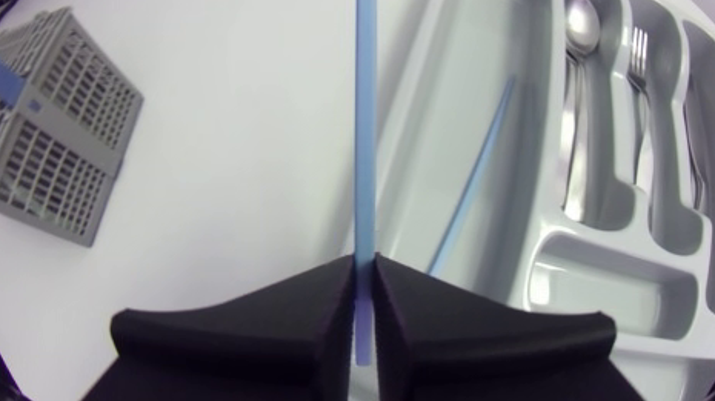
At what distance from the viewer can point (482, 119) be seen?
224mm

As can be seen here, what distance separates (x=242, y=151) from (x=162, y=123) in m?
0.086

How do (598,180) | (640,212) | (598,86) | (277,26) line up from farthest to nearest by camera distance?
(277,26), (598,86), (598,180), (640,212)

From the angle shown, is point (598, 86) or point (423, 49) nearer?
point (423, 49)

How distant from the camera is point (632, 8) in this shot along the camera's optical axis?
19.9 centimetres

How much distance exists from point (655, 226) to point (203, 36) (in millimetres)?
410

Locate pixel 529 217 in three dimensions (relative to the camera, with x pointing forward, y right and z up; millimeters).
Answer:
(157, 84, -10)

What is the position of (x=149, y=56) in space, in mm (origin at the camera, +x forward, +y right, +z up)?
(281, -208, 138)

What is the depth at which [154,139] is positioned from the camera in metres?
0.248

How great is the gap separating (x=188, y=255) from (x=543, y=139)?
0.229 m

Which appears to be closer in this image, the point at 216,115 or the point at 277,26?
the point at 216,115

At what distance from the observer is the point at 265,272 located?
0.207m

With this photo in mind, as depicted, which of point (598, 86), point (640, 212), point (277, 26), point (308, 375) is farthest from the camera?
point (277, 26)

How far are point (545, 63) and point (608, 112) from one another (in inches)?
2.64

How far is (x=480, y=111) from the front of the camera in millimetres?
226

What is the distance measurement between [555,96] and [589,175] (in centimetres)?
7.0

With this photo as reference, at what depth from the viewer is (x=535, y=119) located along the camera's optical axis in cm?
18.5

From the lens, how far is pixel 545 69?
18.4 cm

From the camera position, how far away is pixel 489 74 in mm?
234

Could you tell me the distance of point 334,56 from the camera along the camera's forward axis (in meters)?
0.253

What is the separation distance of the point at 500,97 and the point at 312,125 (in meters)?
0.135

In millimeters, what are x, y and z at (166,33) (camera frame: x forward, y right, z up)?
(289, -197, 166)

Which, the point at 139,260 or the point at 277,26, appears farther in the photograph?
the point at 277,26
